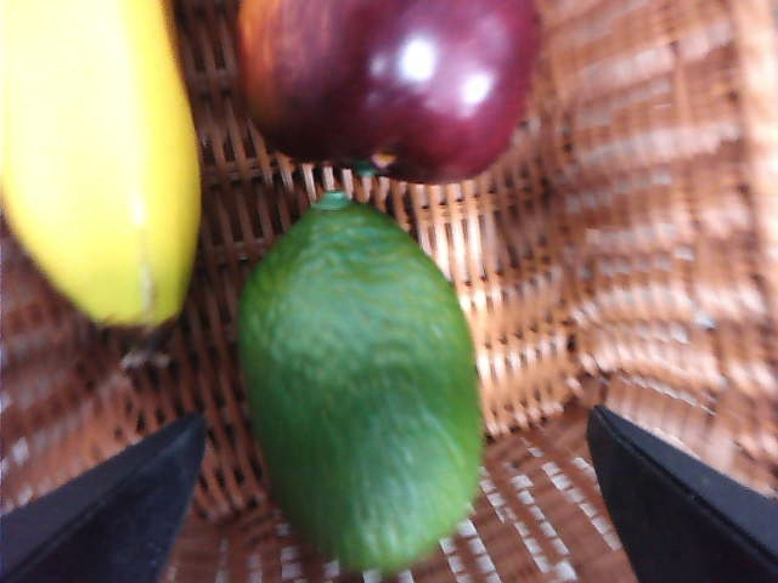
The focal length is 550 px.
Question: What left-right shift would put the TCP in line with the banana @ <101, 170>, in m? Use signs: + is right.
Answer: -0.060

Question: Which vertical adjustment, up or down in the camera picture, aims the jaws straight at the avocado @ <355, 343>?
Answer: up

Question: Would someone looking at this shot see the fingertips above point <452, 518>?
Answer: yes

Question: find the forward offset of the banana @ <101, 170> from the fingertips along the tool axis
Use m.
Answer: 0.007

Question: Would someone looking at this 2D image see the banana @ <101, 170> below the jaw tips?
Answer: no

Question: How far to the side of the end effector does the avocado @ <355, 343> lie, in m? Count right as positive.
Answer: -0.009

